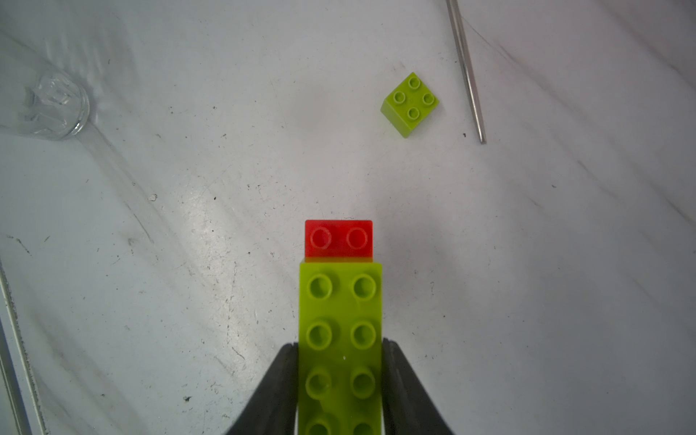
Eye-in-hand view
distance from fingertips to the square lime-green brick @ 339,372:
0.011 metres
